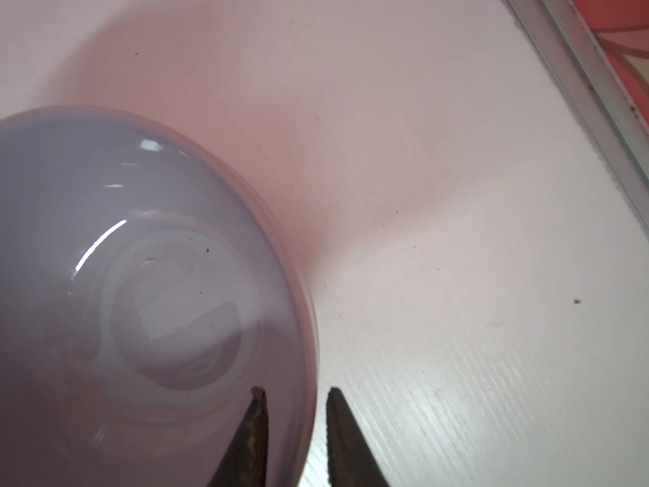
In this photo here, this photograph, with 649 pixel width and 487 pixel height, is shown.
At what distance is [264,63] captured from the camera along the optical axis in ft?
0.463

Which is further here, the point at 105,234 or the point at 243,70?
the point at 243,70

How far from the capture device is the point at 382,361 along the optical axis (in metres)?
0.149

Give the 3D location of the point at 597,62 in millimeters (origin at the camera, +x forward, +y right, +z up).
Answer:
(182, 157, 99)

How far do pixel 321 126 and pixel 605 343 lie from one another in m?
0.164

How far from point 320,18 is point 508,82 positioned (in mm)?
94

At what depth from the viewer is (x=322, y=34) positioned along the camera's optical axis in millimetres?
140

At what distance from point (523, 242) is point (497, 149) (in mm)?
43

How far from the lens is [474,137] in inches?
5.60

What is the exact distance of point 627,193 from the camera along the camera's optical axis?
0.147 metres

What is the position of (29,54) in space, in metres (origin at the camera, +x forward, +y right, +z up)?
(0.141, -0.162, 0.098)

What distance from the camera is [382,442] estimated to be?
15.1cm

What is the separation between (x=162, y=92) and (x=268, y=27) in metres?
0.063

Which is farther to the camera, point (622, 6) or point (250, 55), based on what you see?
point (622, 6)

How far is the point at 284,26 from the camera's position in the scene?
140 millimetres

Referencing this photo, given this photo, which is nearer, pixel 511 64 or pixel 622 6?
pixel 511 64

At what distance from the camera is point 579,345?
0.483ft

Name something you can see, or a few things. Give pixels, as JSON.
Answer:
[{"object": "lavender bowl", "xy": [83, 275]}]
